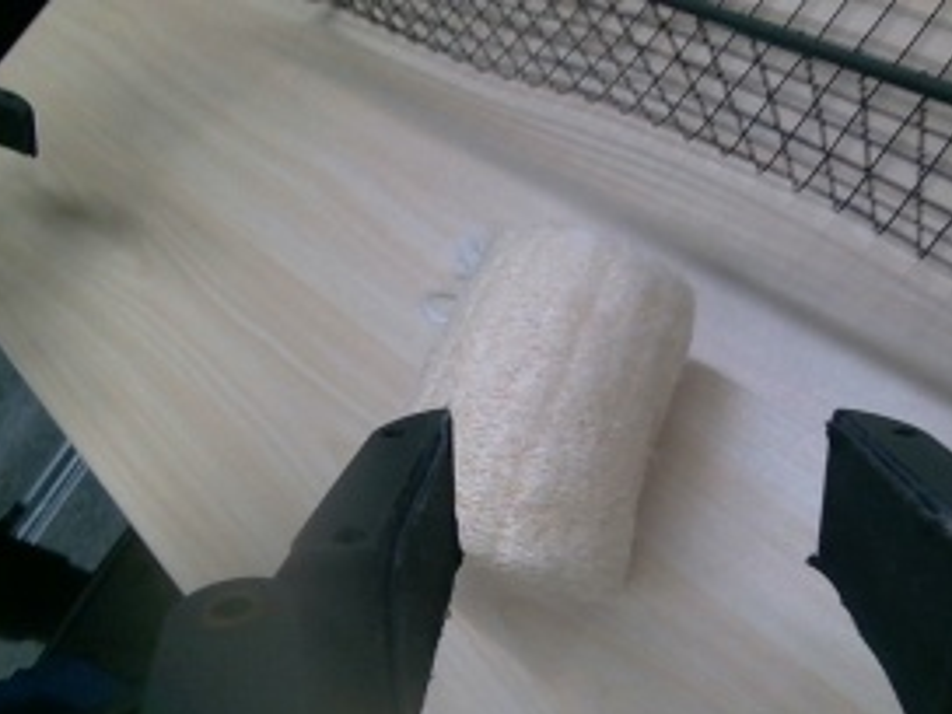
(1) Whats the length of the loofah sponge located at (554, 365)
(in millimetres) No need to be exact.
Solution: Approximately 80 mm.
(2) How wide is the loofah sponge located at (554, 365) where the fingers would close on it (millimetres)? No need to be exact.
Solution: Around 53 mm across.
